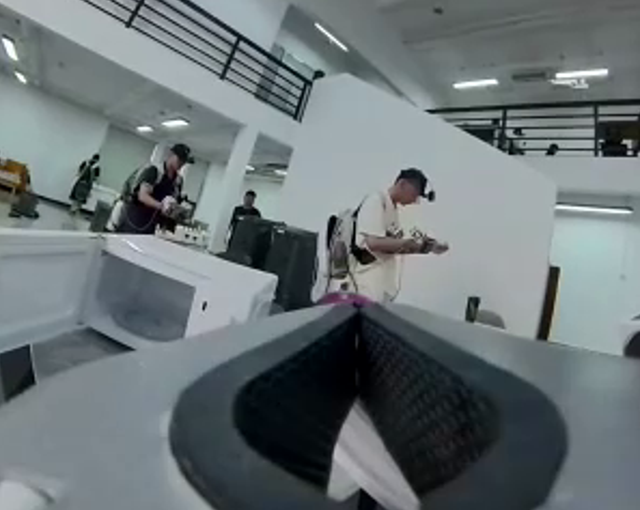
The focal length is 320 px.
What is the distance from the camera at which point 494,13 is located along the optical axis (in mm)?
4234

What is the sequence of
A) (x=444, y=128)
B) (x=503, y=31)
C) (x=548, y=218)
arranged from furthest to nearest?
(x=503, y=31)
(x=444, y=128)
(x=548, y=218)

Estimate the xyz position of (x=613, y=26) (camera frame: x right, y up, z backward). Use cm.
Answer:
(520.4, 365.1, -338.2)

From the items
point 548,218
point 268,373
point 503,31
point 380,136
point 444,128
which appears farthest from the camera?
point 503,31

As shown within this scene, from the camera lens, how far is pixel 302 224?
4379 mm

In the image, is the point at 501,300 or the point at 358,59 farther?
the point at 358,59

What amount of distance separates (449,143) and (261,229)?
2.511m

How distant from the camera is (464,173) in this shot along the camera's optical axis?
2997 mm

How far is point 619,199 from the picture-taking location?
3.679 m

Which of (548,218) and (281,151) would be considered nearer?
(548,218)

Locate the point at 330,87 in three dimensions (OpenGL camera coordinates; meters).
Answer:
(0.122, 2.556, -4.545)

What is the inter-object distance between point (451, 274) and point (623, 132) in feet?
11.583

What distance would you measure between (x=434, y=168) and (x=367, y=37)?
3818 mm

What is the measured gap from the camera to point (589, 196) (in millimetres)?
3900

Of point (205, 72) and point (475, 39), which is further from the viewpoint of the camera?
point (475, 39)

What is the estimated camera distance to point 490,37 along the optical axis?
15.706ft

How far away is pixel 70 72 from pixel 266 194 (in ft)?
13.331

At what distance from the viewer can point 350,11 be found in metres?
4.869

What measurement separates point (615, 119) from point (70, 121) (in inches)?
355.73

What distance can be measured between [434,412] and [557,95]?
8.384 meters

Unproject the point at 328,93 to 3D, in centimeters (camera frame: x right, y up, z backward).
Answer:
(9.1, 245.1, -456.7)

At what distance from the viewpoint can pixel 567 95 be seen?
542.7 cm

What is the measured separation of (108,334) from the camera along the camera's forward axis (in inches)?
31.93
